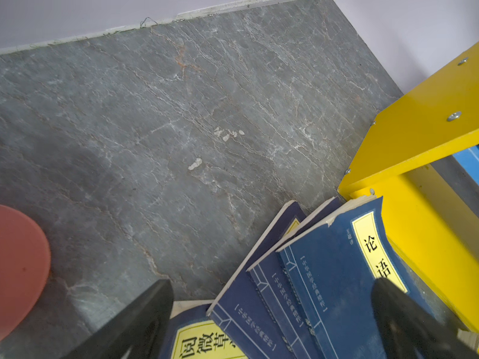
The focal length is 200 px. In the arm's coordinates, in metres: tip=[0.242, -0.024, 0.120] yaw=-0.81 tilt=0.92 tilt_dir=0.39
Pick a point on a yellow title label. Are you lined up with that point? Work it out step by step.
Yellow title label: pixel (377, 257)
Going straight down, the gripper lands at: (214, 277)
Error right in the image ≈ 0.165 m
Error up in the image ≈ 0.015 m
Image right, in the arm's axes = (cos(yaw), sin(yaw)) = (cos(-0.81), sin(-0.81)) = (0.689, -0.724)
Image up, in the arm's axes = (-sin(yaw), cos(yaw)) = (0.724, 0.689)
Move = error right × image right + error up × image up = 0.165 × (0.689, -0.724) + 0.015 × (0.724, 0.689) = (0.125, -0.109) m
New position = tip + move = (0.242, -0.024) + (0.125, -0.109) = (0.367, -0.133) m
Distance to move = √(0.125² + (-0.109)²) = 0.166 m
Lined up (within 0.02 m)? 0.166 ≥ 0.02, so no
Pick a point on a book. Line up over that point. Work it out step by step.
Book: pixel (237, 310)
Going straight down, the gripper lands at: (214, 277)
Error right in the image ≈ 0.016 m
Error up in the image ≈ -0.022 m
Image right, in the arm's axes = (cos(yaw), sin(yaw)) = (cos(-0.81), sin(-0.81)) = (0.689, -0.724)
Image up, in the arm's axes = (-sin(yaw), cos(yaw)) = (0.724, 0.689)
Move = error right × image right + error up × image up = 0.016 × (0.689, -0.724) + (-0.022) × (0.724, 0.689) = (-0.005, -0.027) m
New position = tip + move = (0.242, -0.024) + (-0.005, -0.027) = (0.237, -0.051) m
Distance to move = √((-0.005)² + (-0.027)²) = 0.027 m
Lined up already (within 0.02 m)? 0.027 ≥ 0.02, so no
